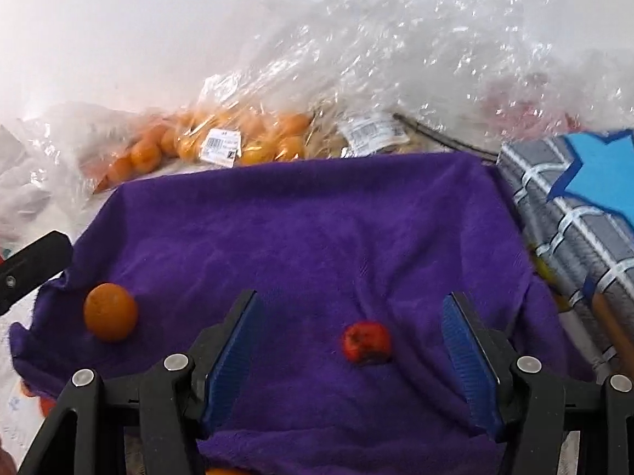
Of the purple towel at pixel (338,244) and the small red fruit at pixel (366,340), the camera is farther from the purple towel.
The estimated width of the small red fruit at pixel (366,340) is 2.4 cm.
